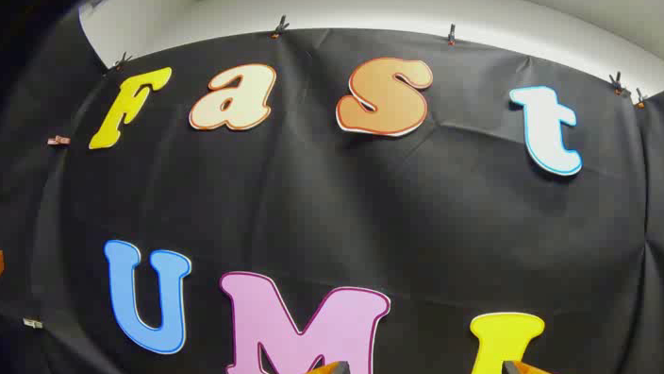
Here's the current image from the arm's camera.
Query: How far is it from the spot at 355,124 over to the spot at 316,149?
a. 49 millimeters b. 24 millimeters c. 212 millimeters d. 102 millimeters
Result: d
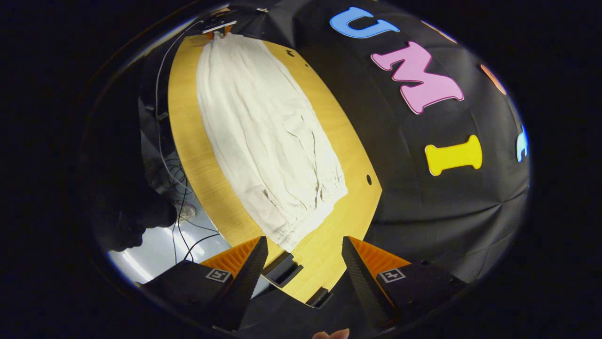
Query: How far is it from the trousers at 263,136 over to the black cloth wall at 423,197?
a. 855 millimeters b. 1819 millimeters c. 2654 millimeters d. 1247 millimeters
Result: a
